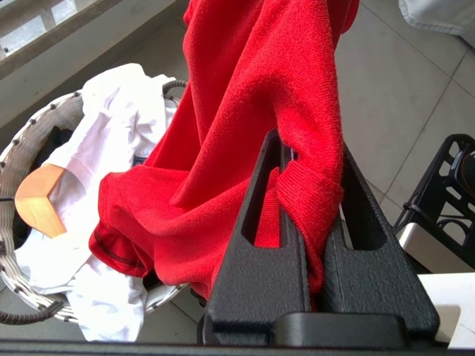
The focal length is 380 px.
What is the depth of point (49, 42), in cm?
75.7
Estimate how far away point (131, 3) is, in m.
0.93
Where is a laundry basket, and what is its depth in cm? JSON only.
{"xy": [61, 113], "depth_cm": 64.7}
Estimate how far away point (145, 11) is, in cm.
100.7
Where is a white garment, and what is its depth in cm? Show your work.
Location: (119, 132)
Opposite edges: (75, 314), (112, 69)
Size in pixels = sqrt((112 - 75)^2 + (314 - 69)^2) = 248 px
Physical size: about 39.4 cm
Depth = focal length * physical size / size in pixels = 380 * 39.4 / 248 = 60.4 cm
